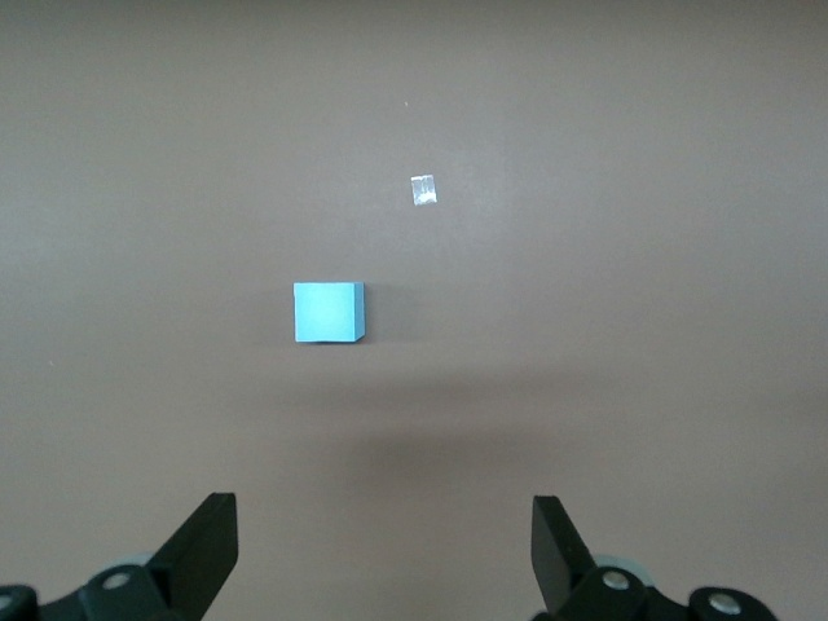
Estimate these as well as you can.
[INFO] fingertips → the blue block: 35 cm.
